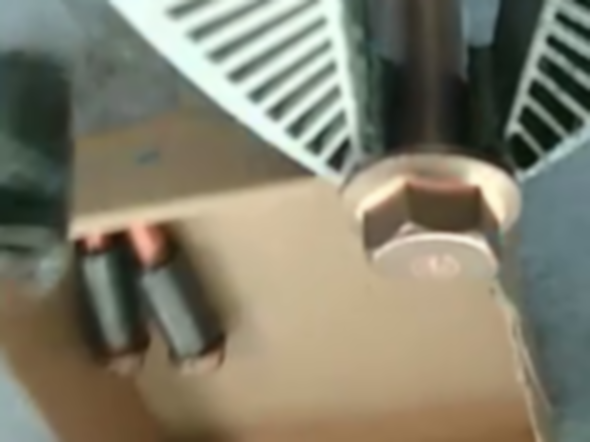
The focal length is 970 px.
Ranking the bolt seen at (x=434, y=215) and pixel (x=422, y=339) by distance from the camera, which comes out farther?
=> pixel (x=422, y=339)
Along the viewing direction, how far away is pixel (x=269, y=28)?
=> 98 mm
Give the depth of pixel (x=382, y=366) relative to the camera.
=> 329 mm
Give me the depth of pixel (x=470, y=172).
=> 109 mm
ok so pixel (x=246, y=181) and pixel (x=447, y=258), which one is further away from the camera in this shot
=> pixel (x=246, y=181)
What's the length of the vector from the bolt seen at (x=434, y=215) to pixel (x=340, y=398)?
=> 242 mm
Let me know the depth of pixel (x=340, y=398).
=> 342 mm
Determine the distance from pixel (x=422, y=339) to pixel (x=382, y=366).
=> 19 mm
